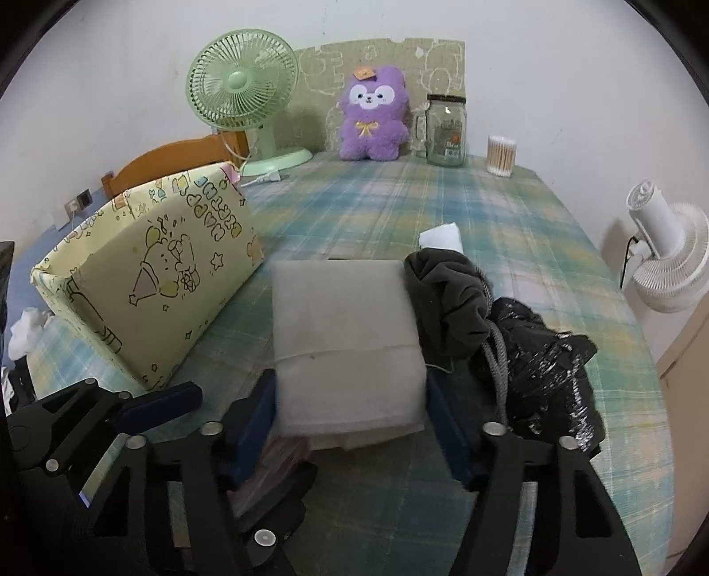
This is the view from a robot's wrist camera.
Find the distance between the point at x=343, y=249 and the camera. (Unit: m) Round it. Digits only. 0.25
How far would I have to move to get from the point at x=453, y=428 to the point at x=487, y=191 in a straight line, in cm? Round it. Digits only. 38
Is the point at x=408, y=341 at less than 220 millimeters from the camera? Yes.
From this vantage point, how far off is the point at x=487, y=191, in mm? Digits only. 343
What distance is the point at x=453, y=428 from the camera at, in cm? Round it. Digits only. 8
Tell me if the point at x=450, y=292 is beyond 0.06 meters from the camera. Yes.
